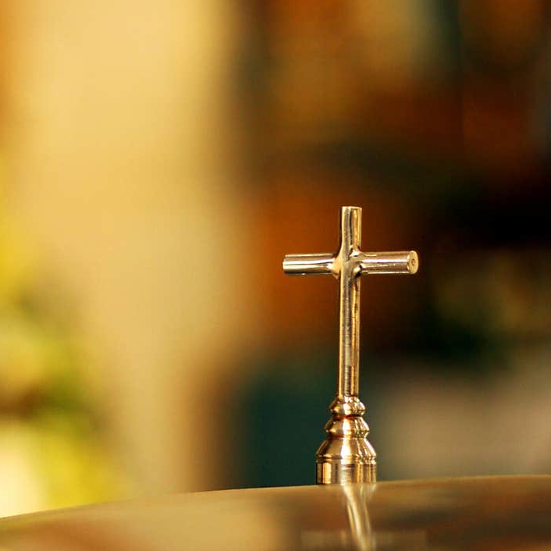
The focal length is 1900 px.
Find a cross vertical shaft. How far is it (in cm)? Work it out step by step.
Position in the image: (348, 405)
Endpoints: (346, 481), (353, 205)
Apparent span = √((353 − 346)² + (481 − 205)²) = 276 px
Real span ≈ 7.5 cm
Distance from the camera = focal length × real span ÷ apparent span = 1900 × 7.5 ÷ 276 = 51.6 cm
